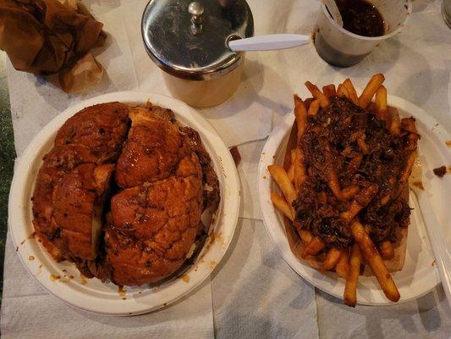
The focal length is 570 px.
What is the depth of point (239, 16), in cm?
58.1
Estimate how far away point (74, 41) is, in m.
0.682
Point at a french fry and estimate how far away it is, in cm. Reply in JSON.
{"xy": [375, 261], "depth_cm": 51.3}
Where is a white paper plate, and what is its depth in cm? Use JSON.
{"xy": [93, 286], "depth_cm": 57.6}
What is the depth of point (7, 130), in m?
0.686
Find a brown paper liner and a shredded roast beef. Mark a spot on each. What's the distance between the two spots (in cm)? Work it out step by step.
Brown paper liner: pixel (321, 258), depth ≈ 55.3 cm
Shredded roast beef: pixel (352, 168), depth ≈ 53.2 cm
Gap in the image plane ≈ 9.1 cm
Depth gap = 55.3 - 53.2 = 2.1 cm
Straight-line distance = sqrt(gap in the image plane^2 + depth gap^2) = sqrt(9.1^2 + 2.1^2) = 9.3 cm
